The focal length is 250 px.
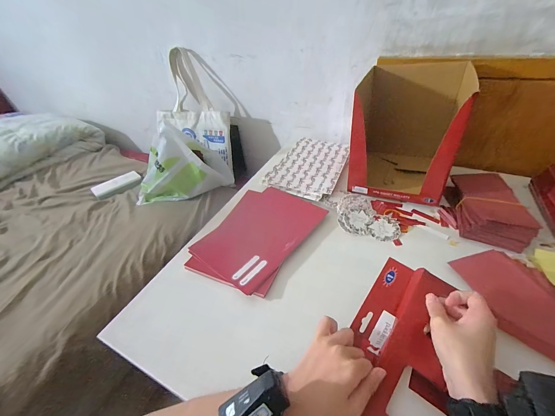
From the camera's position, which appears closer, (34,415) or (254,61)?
(34,415)

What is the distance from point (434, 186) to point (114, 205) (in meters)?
1.00

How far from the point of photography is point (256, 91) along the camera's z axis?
889 mm

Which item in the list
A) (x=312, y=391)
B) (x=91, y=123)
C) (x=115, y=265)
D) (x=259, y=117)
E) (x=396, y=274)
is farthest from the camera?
(x=91, y=123)

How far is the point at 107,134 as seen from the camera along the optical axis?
51.72 inches

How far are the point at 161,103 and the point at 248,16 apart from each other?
698 millimetres

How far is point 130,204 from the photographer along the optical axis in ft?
2.90

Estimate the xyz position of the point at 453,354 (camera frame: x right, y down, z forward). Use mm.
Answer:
(175, 146, 250)

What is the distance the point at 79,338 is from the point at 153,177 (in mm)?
466

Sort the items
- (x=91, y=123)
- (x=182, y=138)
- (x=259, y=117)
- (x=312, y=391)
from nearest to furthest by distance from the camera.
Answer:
(x=312, y=391), (x=182, y=138), (x=259, y=117), (x=91, y=123)

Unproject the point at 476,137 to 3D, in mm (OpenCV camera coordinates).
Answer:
(516, -185, 653)

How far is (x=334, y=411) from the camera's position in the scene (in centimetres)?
26.2

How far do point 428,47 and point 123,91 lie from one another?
1.27 m

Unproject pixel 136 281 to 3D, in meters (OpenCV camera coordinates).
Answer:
(-0.369, 0.192, 0.657)

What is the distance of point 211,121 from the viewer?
35.25 inches

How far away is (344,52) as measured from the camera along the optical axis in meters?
0.69

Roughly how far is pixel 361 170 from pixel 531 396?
0.44m

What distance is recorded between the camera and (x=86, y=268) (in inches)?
26.36

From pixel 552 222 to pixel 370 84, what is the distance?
49.5cm

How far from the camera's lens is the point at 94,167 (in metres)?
1.18

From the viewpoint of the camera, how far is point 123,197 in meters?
0.96

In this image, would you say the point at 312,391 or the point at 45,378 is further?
the point at 45,378

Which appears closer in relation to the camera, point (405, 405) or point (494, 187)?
point (405, 405)
